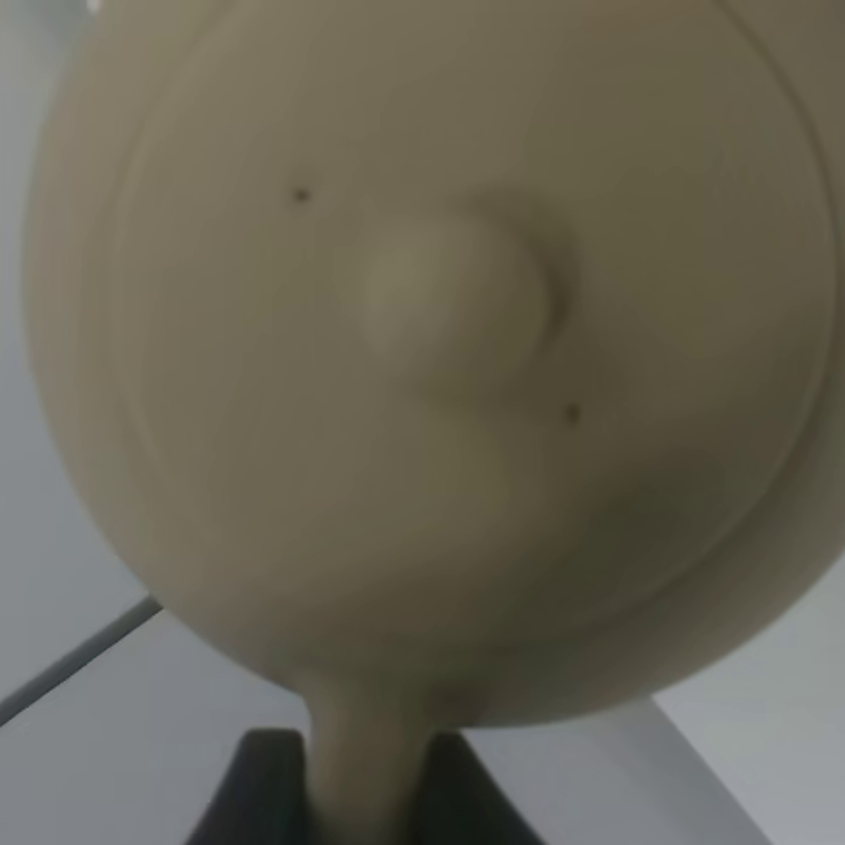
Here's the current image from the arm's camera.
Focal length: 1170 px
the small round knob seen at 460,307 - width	14 mm
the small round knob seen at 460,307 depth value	87 mm
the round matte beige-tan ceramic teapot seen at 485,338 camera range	88 mm
